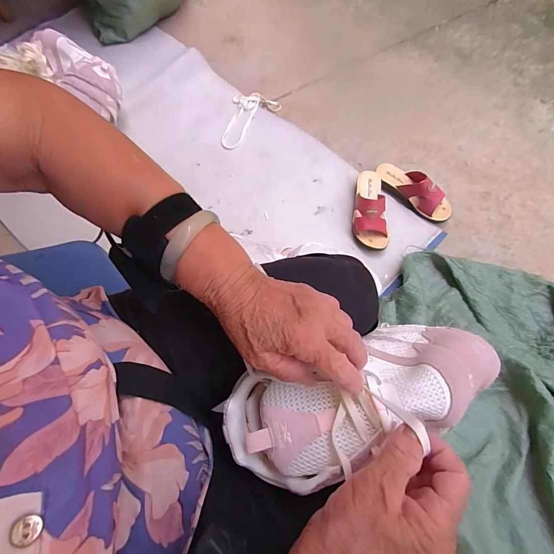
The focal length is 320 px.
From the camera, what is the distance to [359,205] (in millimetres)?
816

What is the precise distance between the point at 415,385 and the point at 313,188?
0.713 m

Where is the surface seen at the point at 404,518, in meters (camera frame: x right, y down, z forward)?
(0.074, 0.141, 0.188)

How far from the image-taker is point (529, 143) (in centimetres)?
97.0

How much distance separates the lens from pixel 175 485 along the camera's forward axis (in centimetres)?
26.2

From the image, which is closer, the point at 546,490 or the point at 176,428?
the point at 176,428

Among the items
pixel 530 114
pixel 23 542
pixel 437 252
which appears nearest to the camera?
pixel 23 542

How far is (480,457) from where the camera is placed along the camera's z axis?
63.5cm

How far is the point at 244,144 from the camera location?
965 millimetres

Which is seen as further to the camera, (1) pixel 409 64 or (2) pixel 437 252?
(1) pixel 409 64

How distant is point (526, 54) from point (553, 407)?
46.55 inches

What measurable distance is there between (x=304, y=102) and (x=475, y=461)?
1037 millimetres

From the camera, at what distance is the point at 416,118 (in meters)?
0.959

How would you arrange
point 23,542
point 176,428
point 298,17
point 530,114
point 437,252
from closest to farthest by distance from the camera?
point 23,542, point 176,428, point 437,252, point 530,114, point 298,17

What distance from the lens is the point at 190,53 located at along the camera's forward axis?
1099 millimetres

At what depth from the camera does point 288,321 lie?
235mm

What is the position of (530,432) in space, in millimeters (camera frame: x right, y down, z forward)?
(509, 312, 648)

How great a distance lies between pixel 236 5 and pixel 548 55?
1.125 metres

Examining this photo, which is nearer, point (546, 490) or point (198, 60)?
point (546, 490)

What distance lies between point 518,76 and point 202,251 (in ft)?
4.494

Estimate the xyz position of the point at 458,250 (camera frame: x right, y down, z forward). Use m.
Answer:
(0.469, -0.069, 0.833)

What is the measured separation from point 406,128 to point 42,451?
106.9 centimetres

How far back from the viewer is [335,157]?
2.965ft
